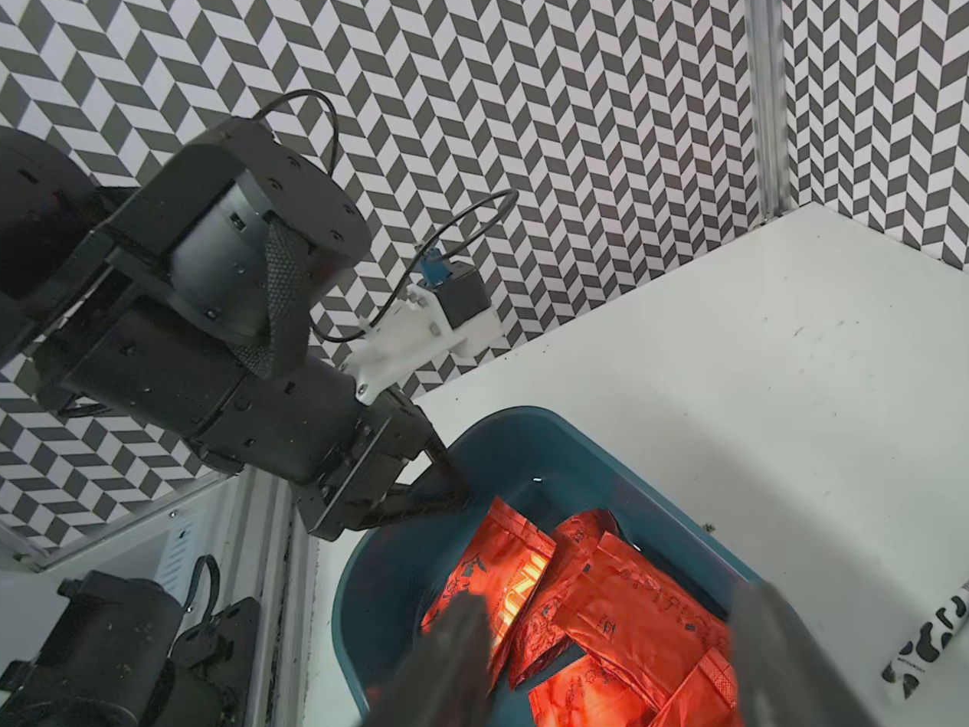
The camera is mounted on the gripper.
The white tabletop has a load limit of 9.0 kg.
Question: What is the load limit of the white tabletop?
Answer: 9.0 kg

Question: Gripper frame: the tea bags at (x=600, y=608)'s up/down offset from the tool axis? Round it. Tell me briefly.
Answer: Target offset 18 cm down.

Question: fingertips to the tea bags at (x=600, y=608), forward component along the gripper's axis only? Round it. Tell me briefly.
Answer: Approx. 12 cm.

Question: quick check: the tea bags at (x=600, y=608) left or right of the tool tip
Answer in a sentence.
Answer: The answer is right.

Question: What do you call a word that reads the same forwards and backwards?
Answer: A word that reads the same in both directions is called a palindrome.

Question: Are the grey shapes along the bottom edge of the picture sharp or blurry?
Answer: Blurry

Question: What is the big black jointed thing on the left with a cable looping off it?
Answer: A robot arm

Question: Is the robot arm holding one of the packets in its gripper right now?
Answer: No, the gripper isn't holding a packet.

